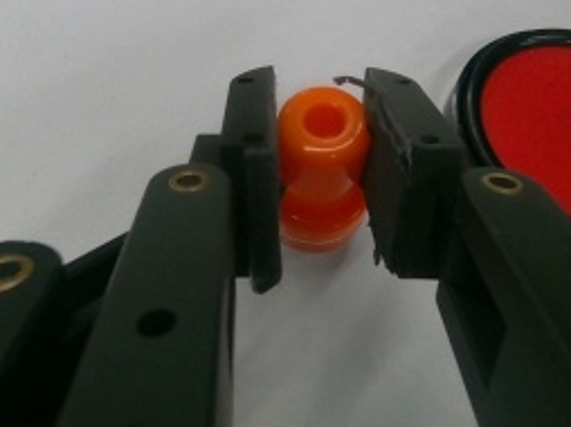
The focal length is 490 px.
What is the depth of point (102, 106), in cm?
13.7
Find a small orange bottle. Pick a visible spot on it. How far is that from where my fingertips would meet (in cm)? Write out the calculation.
Where the fingertips would meet: pixel (307, 136), depth ≈ 10.8 cm
Small orange bottle: pixel (322, 131), depth ≈ 10.6 cm
Forward = object depth - fingertip depth = 10.6 - 10.8 = -0.2 cm
Right of the fingertips ≈ 0.3 cm
Down from the fingertips ≈ -0.1 cm
Total distance = √(forward² + right² + down²) = √((-0.2)² + 0.3² + (-0.1)²) = 0.4 cm
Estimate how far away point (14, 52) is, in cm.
14.4
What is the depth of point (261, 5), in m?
0.158
